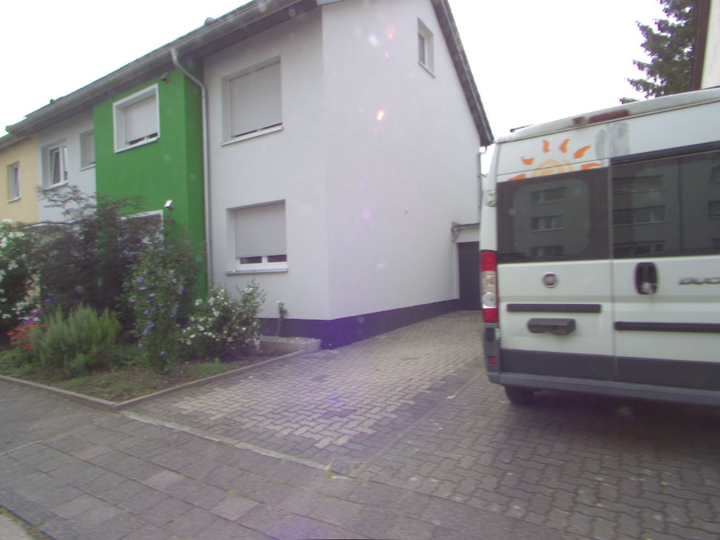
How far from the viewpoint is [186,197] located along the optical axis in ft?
30.2

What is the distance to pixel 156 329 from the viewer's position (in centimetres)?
608

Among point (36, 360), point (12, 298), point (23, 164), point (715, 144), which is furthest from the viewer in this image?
point (23, 164)

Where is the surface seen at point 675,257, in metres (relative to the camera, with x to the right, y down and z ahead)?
(2.23, -0.08, 3.20)

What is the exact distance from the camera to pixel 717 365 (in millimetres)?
3006

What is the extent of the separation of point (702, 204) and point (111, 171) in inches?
454

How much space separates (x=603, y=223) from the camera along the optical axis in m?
3.29

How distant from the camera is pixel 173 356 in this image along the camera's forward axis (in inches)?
254

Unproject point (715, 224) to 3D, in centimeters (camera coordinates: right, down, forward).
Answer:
(235, -29, 300)

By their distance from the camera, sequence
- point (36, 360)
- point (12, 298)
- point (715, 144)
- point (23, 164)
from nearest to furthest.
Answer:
1. point (715, 144)
2. point (36, 360)
3. point (12, 298)
4. point (23, 164)

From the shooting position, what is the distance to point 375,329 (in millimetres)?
9237

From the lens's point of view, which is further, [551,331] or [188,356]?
[188,356]

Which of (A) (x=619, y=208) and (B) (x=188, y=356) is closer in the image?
(A) (x=619, y=208)

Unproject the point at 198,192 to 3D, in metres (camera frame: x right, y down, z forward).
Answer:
(-3.46, -1.59, 9.35)

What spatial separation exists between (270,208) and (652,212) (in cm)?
697

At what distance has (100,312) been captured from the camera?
25.8 feet

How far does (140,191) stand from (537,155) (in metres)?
9.16

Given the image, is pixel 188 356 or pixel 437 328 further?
pixel 437 328

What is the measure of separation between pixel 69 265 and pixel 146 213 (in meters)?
2.25

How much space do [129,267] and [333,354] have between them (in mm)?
3861

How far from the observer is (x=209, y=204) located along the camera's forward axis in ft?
31.0

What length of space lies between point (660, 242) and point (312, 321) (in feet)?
19.2

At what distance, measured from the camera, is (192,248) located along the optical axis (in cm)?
798
